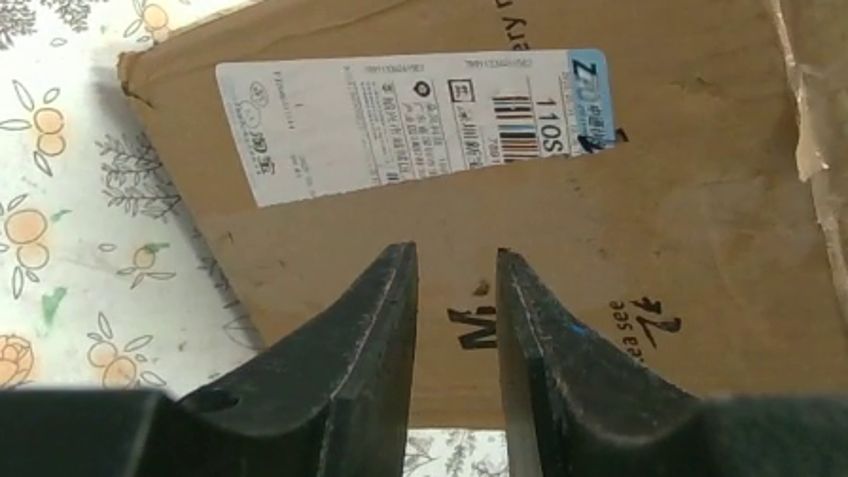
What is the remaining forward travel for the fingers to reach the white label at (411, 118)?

71 millimeters in the pointing direction.

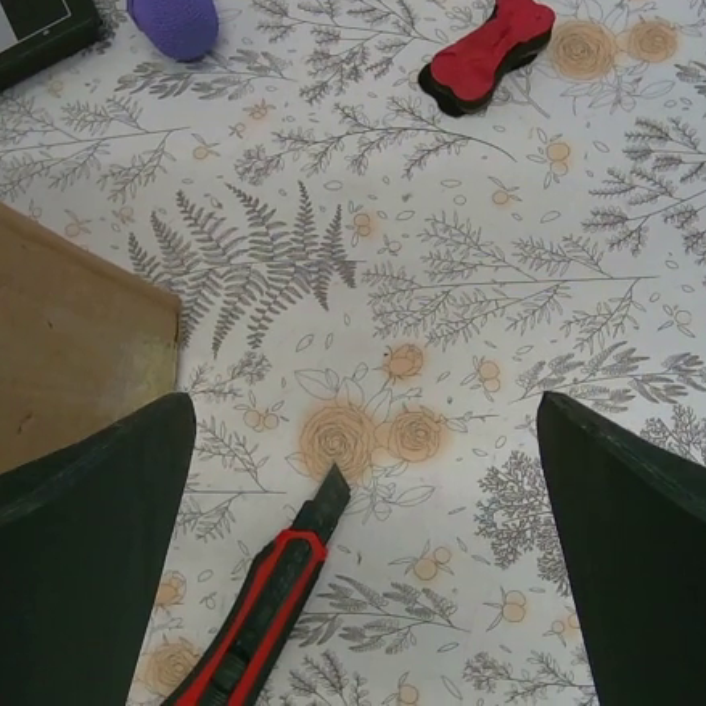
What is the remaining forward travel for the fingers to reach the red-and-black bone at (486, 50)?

258 millimeters in the pointing direction.

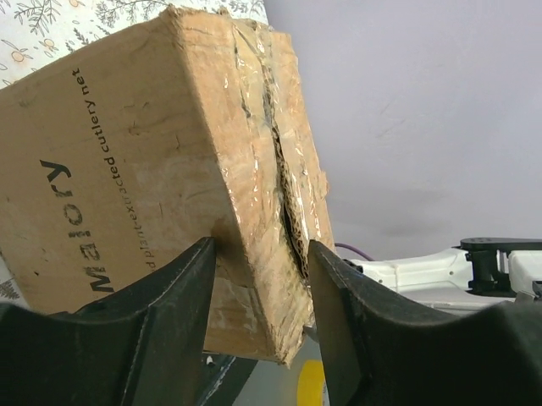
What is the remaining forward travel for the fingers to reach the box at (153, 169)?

26 millimeters in the pointing direction.

